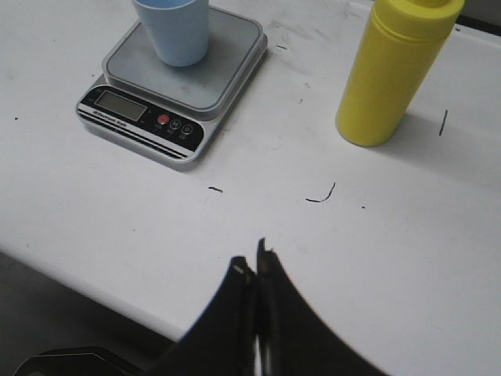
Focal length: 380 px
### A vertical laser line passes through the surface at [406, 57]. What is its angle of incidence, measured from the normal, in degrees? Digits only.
88

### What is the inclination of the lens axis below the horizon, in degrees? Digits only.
63

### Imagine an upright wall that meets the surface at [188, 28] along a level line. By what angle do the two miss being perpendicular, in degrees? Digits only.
79

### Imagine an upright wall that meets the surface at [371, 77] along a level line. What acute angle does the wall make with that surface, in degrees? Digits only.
1

